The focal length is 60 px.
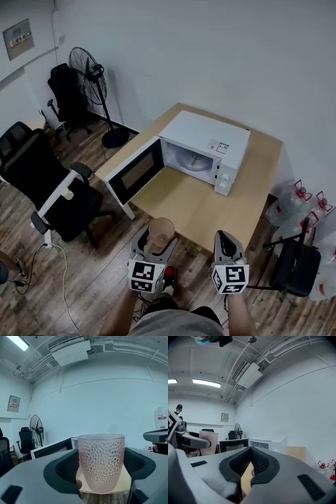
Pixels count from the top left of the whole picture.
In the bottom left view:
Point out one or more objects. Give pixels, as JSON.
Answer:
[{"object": "translucent cup", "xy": [100, 462]}]

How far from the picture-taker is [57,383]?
1.660 meters

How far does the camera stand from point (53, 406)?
1.636 m

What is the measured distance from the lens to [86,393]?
132.2 centimetres

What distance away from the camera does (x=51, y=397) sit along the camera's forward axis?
1700 millimetres

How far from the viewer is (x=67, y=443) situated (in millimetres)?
508

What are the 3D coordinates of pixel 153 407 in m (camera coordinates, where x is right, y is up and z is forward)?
(1.566, 0.322, 0.748)

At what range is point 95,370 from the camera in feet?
4.209

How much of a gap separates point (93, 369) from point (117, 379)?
71.2 centimetres

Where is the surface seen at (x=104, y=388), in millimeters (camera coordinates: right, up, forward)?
(436, 716, 1182)

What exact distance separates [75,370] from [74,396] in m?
0.866

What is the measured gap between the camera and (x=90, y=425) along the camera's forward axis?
125.2cm

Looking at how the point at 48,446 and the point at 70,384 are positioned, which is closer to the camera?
the point at 48,446

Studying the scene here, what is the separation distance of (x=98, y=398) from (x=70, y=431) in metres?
0.988

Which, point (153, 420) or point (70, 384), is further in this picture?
point (70, 384)

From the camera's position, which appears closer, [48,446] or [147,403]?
[48,446]

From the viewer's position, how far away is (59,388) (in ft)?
5.197

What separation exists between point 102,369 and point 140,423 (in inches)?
64.63
